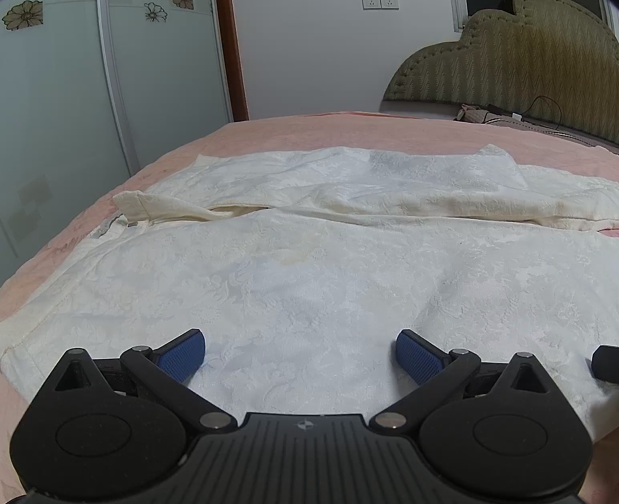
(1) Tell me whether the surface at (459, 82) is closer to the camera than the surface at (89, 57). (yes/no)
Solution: No.
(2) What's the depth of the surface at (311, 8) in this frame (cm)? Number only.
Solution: 112.2
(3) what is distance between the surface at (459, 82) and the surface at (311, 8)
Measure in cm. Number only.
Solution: 80.5
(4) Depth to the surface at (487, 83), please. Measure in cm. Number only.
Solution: 107.1
